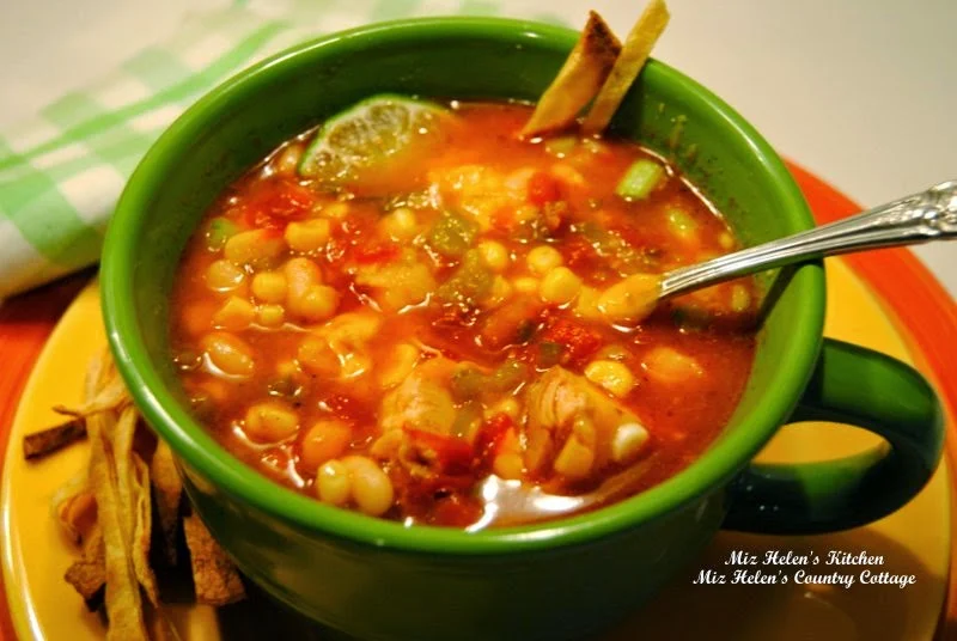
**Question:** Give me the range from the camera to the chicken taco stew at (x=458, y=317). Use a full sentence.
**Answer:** The camera is separated from the chicken taco stew at (x=458, y=317) by 27.6cm.

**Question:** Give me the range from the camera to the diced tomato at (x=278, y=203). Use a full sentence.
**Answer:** The camera is separated from the diced tomato at (x=278, y=203) by 29.8cm.

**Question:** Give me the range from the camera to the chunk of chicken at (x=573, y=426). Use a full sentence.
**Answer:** The camera is separated from the chunk of chicken at (x=573, y=426) by 24.5cm.

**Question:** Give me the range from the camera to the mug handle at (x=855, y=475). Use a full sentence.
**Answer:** The camera is separated from the mug handle at (x=855, y=475) by 25.8cm.

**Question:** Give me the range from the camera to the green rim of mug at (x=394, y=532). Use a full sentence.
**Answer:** The camera is separated from the green rim of mug at (x=394, y=532) by 21.3cm.

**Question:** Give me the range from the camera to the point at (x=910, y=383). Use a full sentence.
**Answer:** The camera is separated from the point at (x=910, y=383) by 24.0cm.

